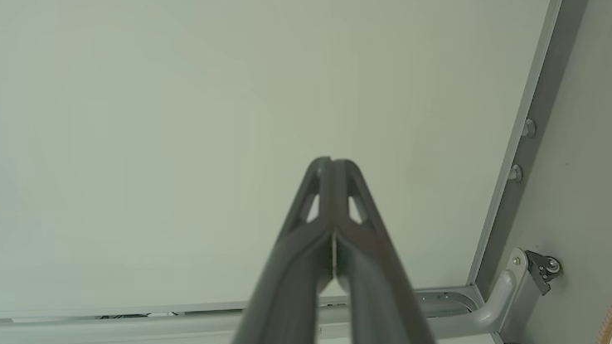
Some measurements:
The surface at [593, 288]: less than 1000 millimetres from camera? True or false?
True.
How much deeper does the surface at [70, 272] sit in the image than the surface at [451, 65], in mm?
170 millimetres.
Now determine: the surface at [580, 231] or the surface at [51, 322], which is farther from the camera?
The surface at [51, 322].
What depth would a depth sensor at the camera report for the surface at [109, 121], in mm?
654 millimetres.
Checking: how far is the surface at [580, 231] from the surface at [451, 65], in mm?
357 millimetres.
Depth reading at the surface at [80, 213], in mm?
746 millimetres.
